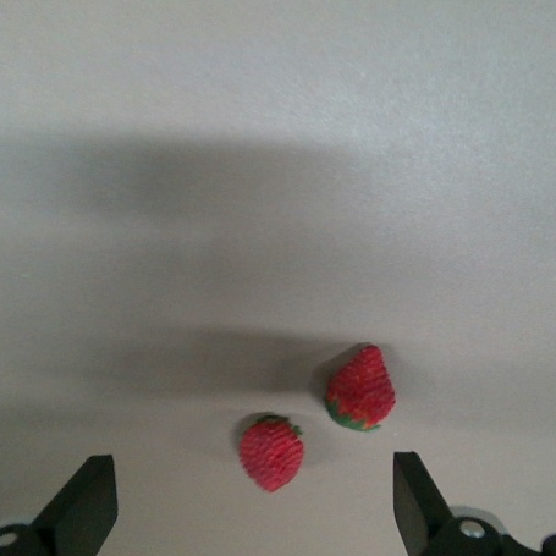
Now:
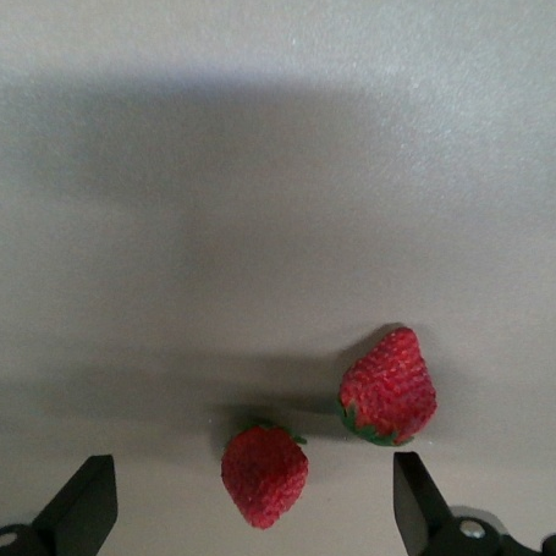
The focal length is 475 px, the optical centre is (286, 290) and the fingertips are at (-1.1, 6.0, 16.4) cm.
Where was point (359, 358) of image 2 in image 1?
[340, 367]
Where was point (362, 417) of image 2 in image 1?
[342, 408]
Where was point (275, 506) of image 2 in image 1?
[280, 475]
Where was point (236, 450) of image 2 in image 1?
[250, 436]
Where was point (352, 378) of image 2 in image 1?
[334, 381]
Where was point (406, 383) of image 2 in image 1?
[373, 383]
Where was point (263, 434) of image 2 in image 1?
[270, 424]
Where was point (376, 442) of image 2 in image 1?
[352, 426]
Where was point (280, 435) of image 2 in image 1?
[283, 425]
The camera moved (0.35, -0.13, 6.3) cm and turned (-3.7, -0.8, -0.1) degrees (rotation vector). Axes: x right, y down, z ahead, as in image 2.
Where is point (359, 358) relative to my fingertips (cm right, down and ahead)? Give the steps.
In image 1: (340, 367)
Lens distortion: small
Corrected for the turn = (340, 367) rotated by (3.7, 0.8, 0.1) degrees = (346, 336)
Disparity in y = 336 - 358 = -22 px
Pixels from centre = 336 - 290 = 46 px
Depth = (focal length * move down - pixels from centre * move ahead) / disparity = (475 * (-0.13) - 46 * 6.3) / (-22) = (-61.75 - 289.8) / (-22) = -351.55 / (-22) = 16.0 cm
Right of the camera = (x - centre x) * depth / focal length = (359 - 286) * 16.0 / 475 = 2.5 cm
Down from the camera = (y - centre y) * depth / focal length = (358 - 290) * 16.0 / 475 = 2.3 cm
From the fingertips = (right, down, depth) - fingertips = (2.5, 2.3, 16.0) - (-1.1, 6.0, 16.4) = (3.6, -3.7, -0.4) cm
Between the fingers? no
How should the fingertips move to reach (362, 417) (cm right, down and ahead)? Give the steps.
In image 1: (342, 408)
Lens distortion: small
Corrected for the turn = (342, 408) rotated by (3.7, 0.8, 0.1) degrees = (348, 376)
Disparity in y = 376 - 417 = -41 px
Pixels from centre = 376 - 290 = 86 px
Depth = (focal length * move down - pixels from centre * move ahead) / disparity = (475 * (-0.13) - 86 * 6.3) / (-41) = (-61.75 - 541.8) / (-41) = -603.55 / (-41) = 14.7 cm
Right of the camera = (x - centre x) * depth / focal length = (362 - 286) * 14.7 / 475 = 2.4 cm
Down from the camera = (y - centre y) * depth / focal length = (417 - 290) * 14.7 / 475 = 3.9 cm
From the fingertips = (right, down, depth) - fingertips = (2.4, 3.9, 14.7) - (-1.1, 6.0, 16.4) = (3.5, -2.1, -1.7) cm
Between the fingers? no
